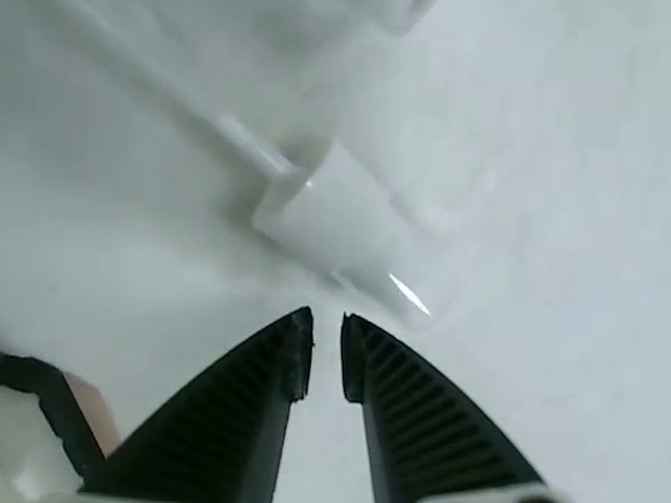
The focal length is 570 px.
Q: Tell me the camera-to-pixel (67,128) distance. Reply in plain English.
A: That's 0.122 meters.
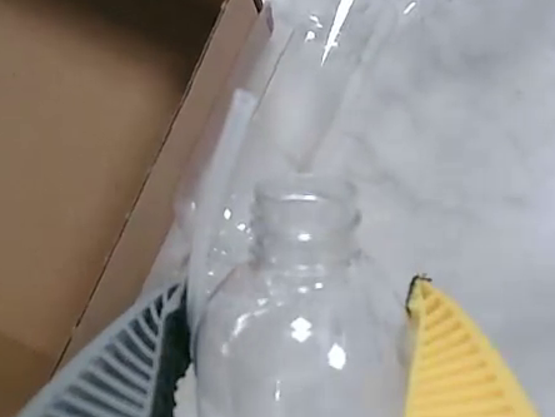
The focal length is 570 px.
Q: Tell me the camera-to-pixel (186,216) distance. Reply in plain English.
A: That's 0.197 meters.
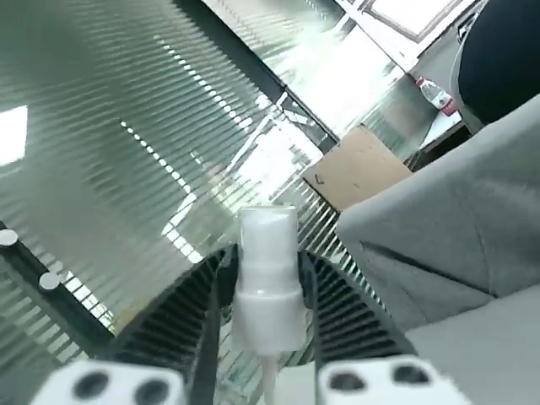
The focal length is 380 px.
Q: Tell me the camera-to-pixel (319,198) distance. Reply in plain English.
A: That's 1.086 meters.
